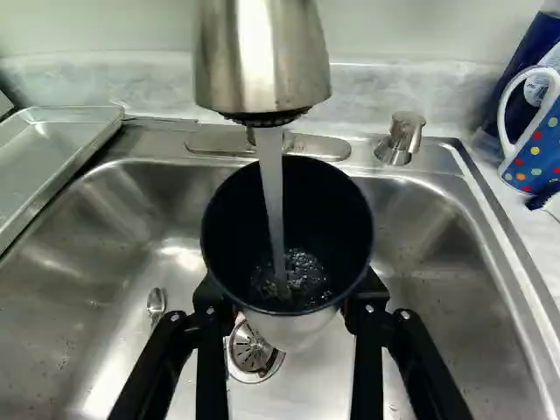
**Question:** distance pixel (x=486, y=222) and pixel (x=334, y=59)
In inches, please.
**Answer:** 12.0

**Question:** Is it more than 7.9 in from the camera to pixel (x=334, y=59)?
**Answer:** yes

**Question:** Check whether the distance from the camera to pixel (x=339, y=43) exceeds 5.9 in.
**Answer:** yes

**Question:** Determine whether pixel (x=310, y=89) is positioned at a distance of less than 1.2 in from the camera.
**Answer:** no

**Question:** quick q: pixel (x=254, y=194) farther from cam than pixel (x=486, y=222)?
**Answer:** no

